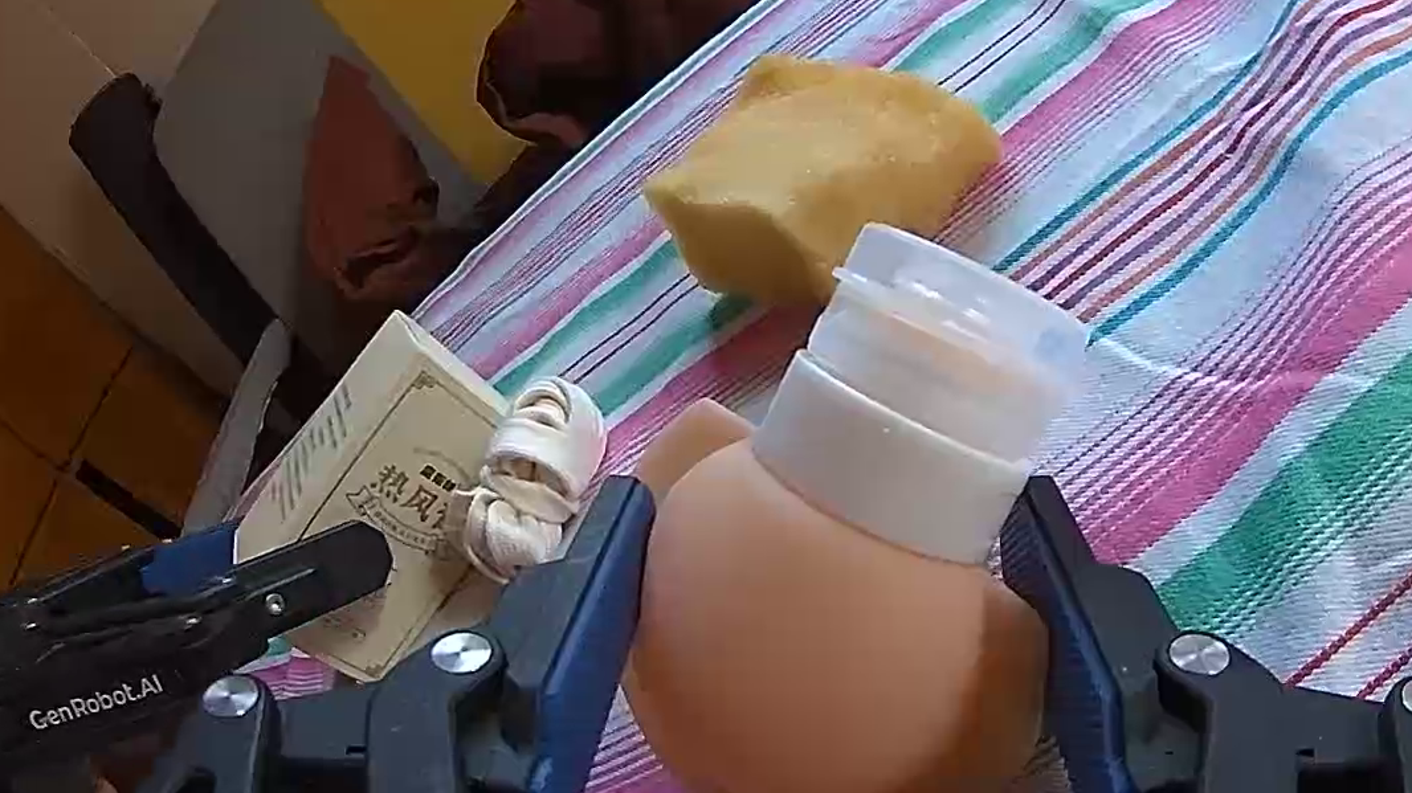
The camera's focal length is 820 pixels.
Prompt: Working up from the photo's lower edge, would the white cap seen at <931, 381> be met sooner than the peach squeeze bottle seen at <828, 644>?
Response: No.

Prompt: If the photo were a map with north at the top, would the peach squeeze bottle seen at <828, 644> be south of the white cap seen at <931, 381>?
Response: Yes.

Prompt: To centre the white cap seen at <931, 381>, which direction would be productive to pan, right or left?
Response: Right.

